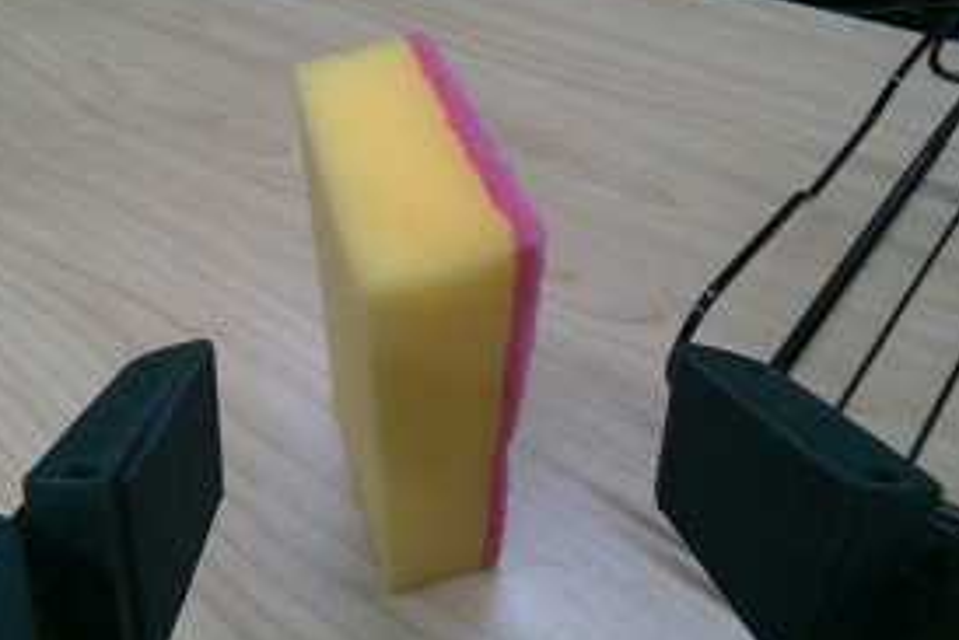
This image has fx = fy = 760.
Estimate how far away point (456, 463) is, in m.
0.153
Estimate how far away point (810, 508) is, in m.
0.073
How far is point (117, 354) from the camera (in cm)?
25.1
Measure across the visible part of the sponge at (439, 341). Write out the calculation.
Actual size ≈ 12.3 cm
Opposite edges: (402, 36), (468, 570)
Size in pixels = √((468 - 402)² + (570 - 36)²) = 538 px
